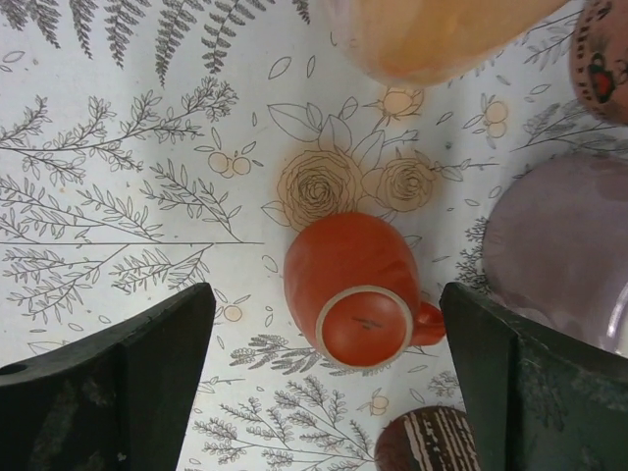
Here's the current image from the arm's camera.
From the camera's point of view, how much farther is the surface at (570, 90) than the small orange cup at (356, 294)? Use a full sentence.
Relative to the camera, the surface at (570, 90) is deeper than the small orange cup at (356, 294) by 3.3 centimeters.
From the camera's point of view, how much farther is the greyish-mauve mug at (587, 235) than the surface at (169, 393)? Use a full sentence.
Relative to the camera, the greyish-mauve mug at (587, 235) is deeper than the surface at (169, 393) by 3.7 centimeters.
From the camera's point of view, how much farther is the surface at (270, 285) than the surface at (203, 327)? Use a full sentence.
Relative to the camera, the surface at (270, 285) is deeper than the surface at (203, 327) by 7.5 centimeters.
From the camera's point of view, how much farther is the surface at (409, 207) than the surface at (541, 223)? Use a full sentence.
Relative to the camera, the surface at (409, 207) is deeper than the surface at (541, 223) by 3.3 centimeters.
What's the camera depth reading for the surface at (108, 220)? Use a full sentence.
Relative to the camera, the surface at (108, 220) sits at a depth of 20.2 centimeters.
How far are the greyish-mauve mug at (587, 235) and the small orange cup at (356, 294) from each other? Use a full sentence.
The distance from the greyish-mauve mug at (587, 235) to the small orange cup at (356, 294) is 8.6 centimeters.
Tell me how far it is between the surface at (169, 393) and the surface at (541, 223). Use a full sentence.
The surface at (169, 393) and the surface at (541, 223) sit about 15.4 centimeters from each other.
